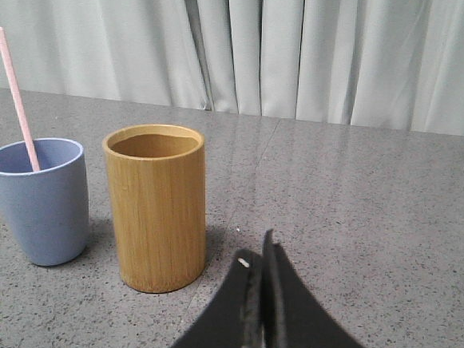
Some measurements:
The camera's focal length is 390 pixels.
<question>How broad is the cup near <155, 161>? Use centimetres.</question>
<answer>7.6 cm.</answer>
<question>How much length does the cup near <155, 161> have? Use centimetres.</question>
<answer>15.1 cm.</answer>
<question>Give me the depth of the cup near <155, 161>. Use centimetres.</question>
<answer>29.7 cm.</answer>
